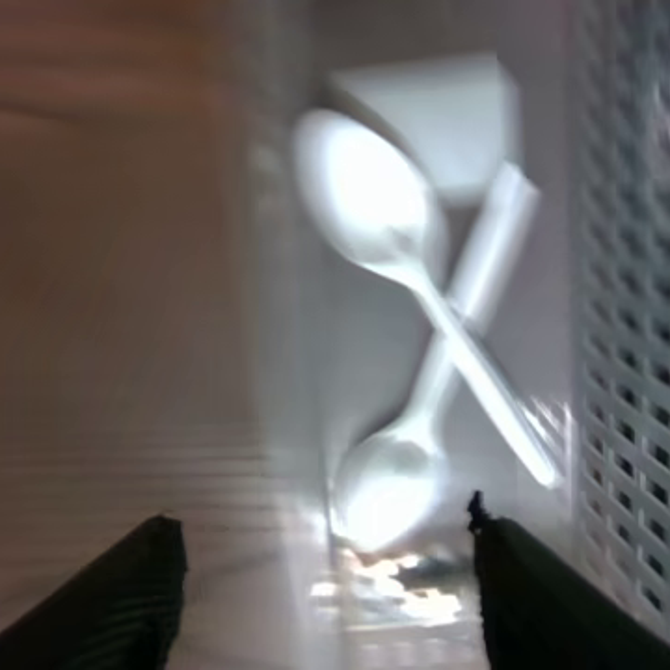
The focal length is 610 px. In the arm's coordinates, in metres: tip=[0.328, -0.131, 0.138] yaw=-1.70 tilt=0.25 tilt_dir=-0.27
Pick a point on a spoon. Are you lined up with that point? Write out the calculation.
Spoon: at (365, 188)
Spot straight below the gripper: (308, 342)
Offset right in the image: about 0.020 m
Offset up in the image: about 0.060 m
Image right, in the arm's axes = (cos(yaw), sin(yaw)) = (cos(-1.70), sin(-1.70)) = (-0.129, -0.992)
Image up, in the arm's axes = (-sin(yaw), cos(yaw)) = (0.992, -0.129)
Move = offset right * image right + offset up * image up = 0.020 * (-0.129, -0.992) + 0.060 * (0.992, -0.129) = (0.057, -0.028) m
New position = tip + move = (0.328, -0.131) + (0.057, -0.028) = (0.385, -0.159) m
Length of the move = sqrt(0.057^2 + (-0.028)^2) = 0.064 m
Lined up (within 0.02 m)? 0.064 >= 0.02, so no
